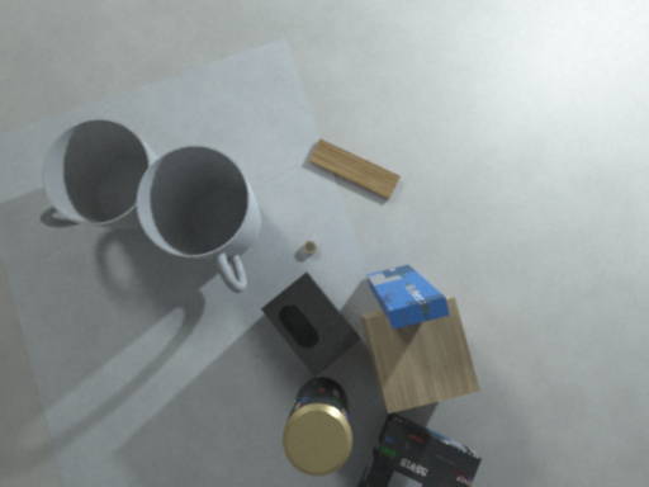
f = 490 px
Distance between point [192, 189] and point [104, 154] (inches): 4
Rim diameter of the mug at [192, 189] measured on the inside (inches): 4
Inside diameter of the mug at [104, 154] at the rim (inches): 4
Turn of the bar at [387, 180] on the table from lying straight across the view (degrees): 26
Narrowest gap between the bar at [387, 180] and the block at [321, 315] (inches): 4
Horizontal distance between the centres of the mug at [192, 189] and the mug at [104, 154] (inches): 4
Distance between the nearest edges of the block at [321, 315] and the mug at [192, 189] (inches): 1
